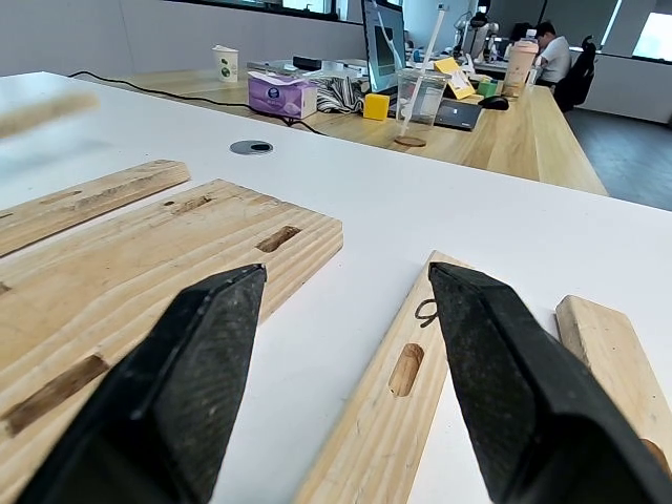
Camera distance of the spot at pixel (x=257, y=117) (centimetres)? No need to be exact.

The camera is 69 centimetres from the spot at pixel (x=257, y=117).

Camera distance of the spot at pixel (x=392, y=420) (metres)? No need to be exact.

Roughly 0.14 metres from the viewpoint.

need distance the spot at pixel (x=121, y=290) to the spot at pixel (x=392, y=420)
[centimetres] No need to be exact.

My estimate is 16 centimetres.

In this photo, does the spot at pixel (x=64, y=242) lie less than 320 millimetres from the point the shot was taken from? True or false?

true

